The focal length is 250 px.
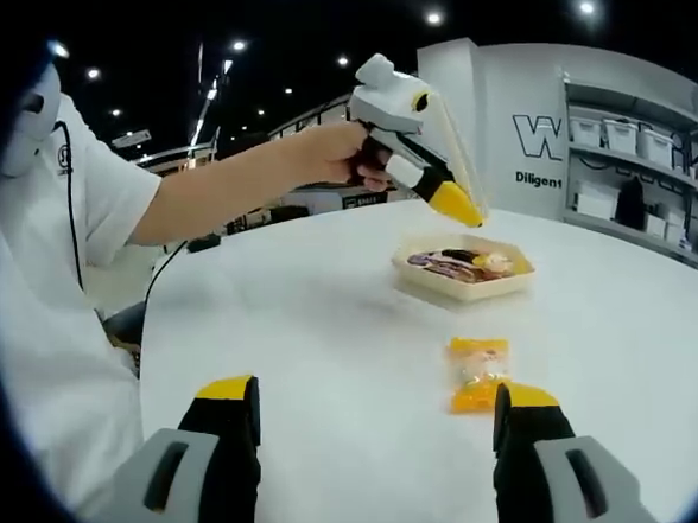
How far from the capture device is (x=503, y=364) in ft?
0.48

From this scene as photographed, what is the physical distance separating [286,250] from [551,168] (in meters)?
2.56

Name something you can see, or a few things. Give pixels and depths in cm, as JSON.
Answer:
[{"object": "white tabletop", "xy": [336, 331], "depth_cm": 23.7}, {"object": "orange wrapped snack", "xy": [492, 261], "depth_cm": 28.5}]

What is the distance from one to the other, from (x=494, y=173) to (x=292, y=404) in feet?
9.07

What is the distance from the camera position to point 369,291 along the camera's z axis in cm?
31.4

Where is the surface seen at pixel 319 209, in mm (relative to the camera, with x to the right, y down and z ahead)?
(-301, -534, 2514)

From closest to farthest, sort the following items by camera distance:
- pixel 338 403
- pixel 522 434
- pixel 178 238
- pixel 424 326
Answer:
pixel 522 434 < pixel 338 403 < pixel 424 326 < pixel 178 238

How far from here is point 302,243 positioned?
54.1 centimetres

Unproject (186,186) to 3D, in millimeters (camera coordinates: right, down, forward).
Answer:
(-195, -90, 243)

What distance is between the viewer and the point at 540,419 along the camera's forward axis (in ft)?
0.19

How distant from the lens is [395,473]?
0.326 ft

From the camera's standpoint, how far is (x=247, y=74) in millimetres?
2757

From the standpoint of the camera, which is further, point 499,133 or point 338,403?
point 499,133

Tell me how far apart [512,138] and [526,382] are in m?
2.71

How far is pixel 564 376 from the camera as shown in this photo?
0.434 ft

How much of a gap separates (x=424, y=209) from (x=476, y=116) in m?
1.96

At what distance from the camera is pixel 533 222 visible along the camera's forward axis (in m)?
0.70

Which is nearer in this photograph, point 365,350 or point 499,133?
point 365,350
